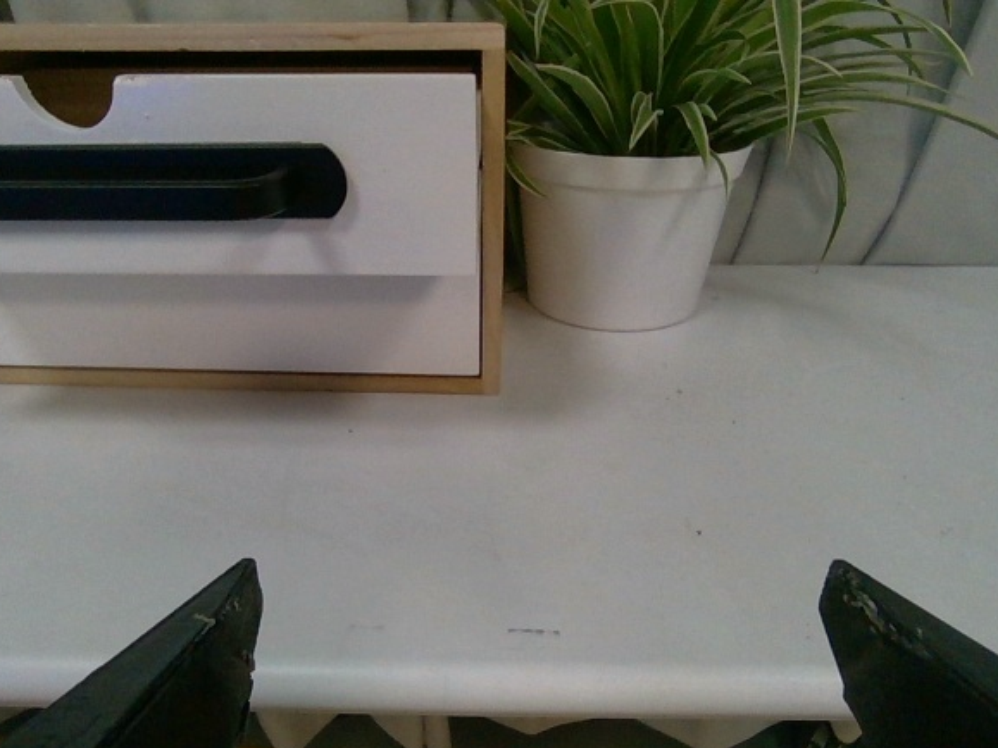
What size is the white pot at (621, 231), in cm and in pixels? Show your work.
Actual size ≈ 14.0 cm
Opposite edges: (524, 235), (712, 247)
Size in the image = √((712 - 524)² + (247 - 235)²) = 188 px
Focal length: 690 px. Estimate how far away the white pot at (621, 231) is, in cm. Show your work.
Distance = focal length × actual size / size in the image = 690 × 14.0 / 188 = 51.4 cm
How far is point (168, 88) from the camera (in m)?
0.27
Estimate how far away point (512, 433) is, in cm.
40.8
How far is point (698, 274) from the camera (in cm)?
52.4
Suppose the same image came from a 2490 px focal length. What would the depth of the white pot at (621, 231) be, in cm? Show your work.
Distance = focal length × actual size / size in the image = 2490 × 14.0 / 188 = 185.4 cm
